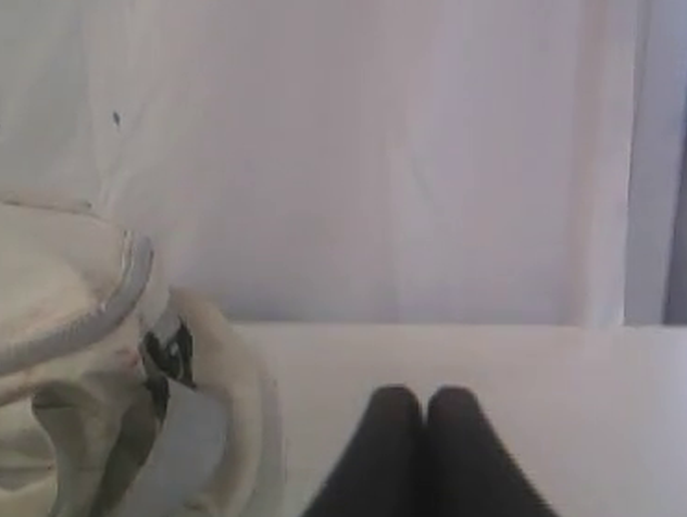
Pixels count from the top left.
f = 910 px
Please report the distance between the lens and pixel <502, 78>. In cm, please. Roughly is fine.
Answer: 75 cm
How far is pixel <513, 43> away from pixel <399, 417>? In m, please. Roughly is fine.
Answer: 0.67 m
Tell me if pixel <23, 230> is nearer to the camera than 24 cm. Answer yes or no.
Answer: no
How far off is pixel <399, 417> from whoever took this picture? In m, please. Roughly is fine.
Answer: 0.11 m
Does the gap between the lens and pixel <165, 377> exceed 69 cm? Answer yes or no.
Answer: no
